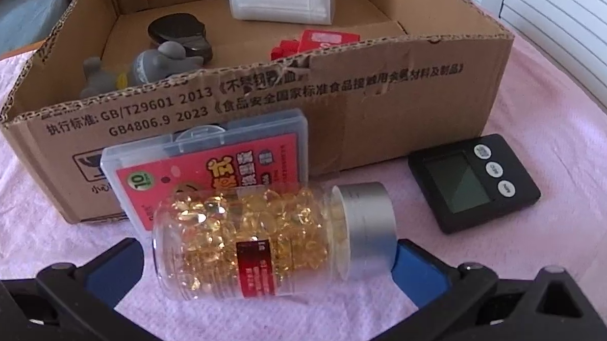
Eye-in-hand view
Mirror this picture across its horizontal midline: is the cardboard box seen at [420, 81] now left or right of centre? right
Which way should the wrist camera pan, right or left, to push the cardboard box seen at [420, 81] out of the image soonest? left
